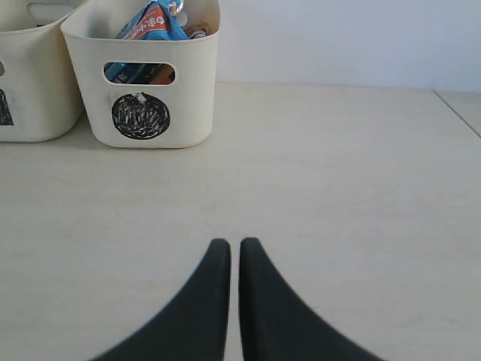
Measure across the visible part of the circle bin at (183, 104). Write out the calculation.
True size ≈ 15.6 cm
Opposite edges: (76, 74), (215, 74)
Size in the image = 215 − 76 = 139 px
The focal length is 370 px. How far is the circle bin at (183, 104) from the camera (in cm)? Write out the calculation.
Depth = focal length × true size / size in the image = 370 × 15.6 / 139 = 41.5 cm
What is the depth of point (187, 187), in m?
0.416
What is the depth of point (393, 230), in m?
0.374
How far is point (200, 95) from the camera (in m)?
0.441
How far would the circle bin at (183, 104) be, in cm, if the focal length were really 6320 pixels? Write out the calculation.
Depth = focal length × true size / size in the image = 6320 × 15.6 / 139 = 709.3 cm
